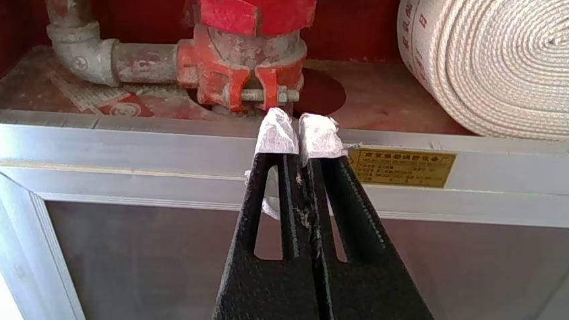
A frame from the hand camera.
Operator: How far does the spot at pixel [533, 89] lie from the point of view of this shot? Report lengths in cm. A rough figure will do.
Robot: 33
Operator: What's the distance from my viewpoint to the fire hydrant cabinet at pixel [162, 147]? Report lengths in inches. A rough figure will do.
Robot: 13
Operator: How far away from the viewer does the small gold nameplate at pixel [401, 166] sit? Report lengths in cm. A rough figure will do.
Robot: 33
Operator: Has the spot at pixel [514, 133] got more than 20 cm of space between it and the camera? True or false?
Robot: true
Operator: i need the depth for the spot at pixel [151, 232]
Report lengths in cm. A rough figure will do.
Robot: 37
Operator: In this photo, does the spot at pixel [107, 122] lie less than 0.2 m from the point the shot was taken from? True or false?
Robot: false
